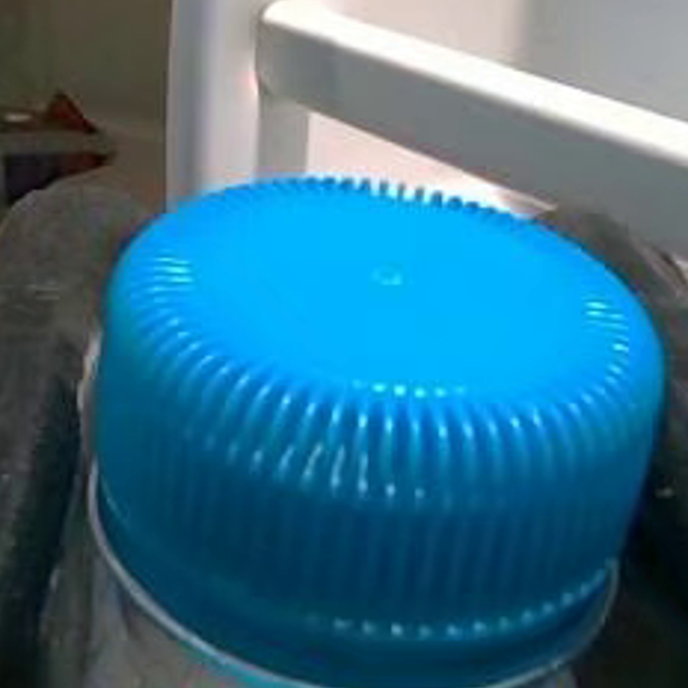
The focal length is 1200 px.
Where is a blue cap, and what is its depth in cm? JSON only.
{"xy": [381, 404], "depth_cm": 5.8}
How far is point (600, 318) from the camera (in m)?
0.07
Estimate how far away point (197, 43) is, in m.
0.17
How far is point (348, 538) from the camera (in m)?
0.06
